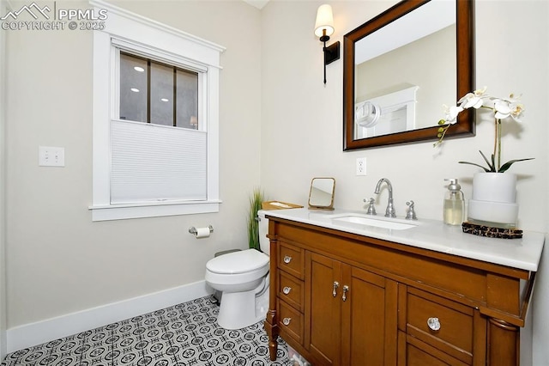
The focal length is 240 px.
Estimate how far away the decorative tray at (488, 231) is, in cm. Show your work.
Edge pixels: (461, 227), (523, 235)
Real span ≈ 21.0 cm
Span in the image = sqrt((523 - 461)^2 + (235 - 227)^2) = 63 px
Distance from the camera = focal length * real span / span in the image = 240 * 21.0 / 63 = 80.0 cm
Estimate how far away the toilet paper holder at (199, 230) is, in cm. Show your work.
Edge pixels: (188, 232), (213, 230)
Real span ≈ 21.7 cm
Span in the image = sqrt((213 - 188)^2 + (232 - 230)^2) = 25 px
Distance from the camera = focal length * real span / span in the image = 240 * 21.7 / 25 = 208.3 cm
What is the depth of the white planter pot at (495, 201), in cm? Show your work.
Edge pixels: (492, 172), (492, 223)
Real span ≈ 18.3 cm
Span in the image = 223 - 172 = 51 px
Distance from the camera = focal length * real span / span in the image = 240 * 18.3 / 51 = 86.1 cm
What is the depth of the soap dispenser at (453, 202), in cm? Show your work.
Edge pixels: (454, 178), (454, 225)
Real span ≈ 20.1 cm
Span in the image = 225 - 178 = 47 px
Distance from the camera = focal length * real span / span in the image = 240 * 20.1 / 47 = 102.6 cm
